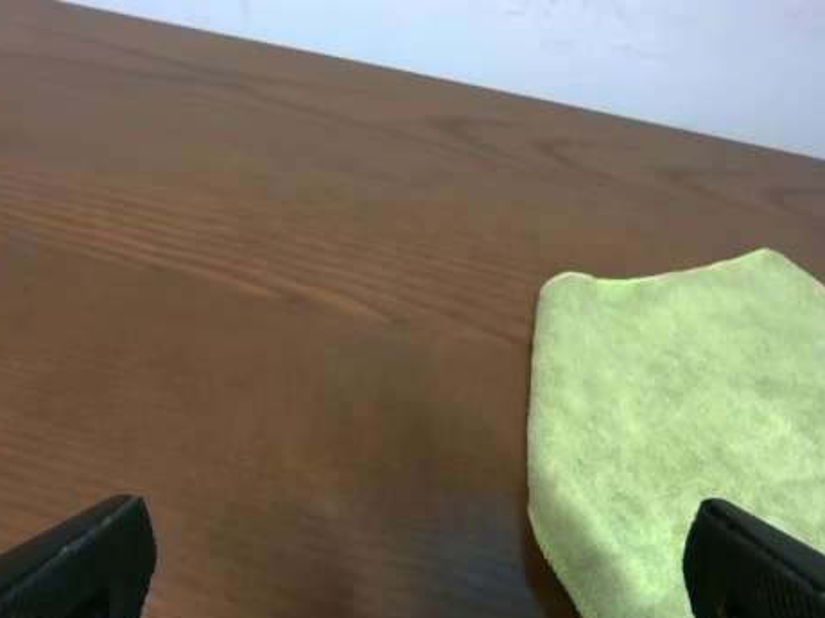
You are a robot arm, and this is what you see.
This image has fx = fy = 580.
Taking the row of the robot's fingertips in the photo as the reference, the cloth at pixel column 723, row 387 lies above it.
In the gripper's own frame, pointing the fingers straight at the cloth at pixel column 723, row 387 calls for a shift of 17 cm right and 10 cm down.
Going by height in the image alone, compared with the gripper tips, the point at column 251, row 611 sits lower.
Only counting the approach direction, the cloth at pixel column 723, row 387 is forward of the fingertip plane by 20 cm.
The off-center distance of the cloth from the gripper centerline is 17 cm right.
